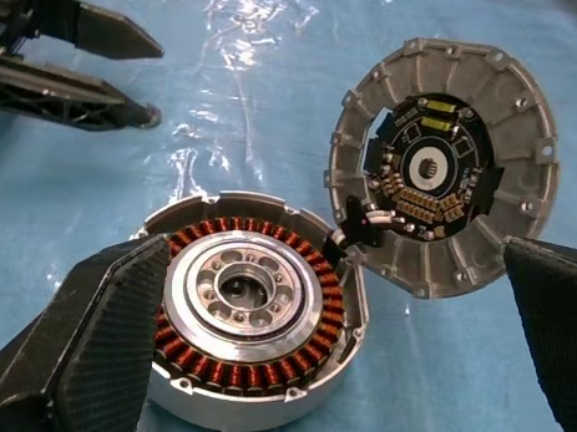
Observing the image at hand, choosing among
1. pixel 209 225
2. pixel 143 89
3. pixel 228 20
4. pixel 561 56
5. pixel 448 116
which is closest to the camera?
pixel 448 116

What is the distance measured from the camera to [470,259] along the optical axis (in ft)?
0.55

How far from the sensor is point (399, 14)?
48.6 centimetres

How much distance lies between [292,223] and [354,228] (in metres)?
0.03

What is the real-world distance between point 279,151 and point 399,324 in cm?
12.7

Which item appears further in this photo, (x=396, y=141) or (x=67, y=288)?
(x=396, y=141)

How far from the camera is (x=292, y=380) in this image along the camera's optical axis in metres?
0.17

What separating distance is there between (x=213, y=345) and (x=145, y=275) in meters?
0.09

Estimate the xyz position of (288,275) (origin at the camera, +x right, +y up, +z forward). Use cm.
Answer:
(0.0, -2.3, 19.2)

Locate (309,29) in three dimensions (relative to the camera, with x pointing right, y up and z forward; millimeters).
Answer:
(18, 162, 423)

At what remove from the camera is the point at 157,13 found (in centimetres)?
39.6

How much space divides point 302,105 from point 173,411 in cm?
22.9

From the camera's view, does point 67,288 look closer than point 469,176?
Yes

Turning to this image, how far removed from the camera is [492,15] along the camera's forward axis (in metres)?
0.54

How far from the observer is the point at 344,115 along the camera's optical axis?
205 millimetres

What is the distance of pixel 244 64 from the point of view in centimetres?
36.2

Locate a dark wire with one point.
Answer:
(355, 222)

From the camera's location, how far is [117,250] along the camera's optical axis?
3.37 inches
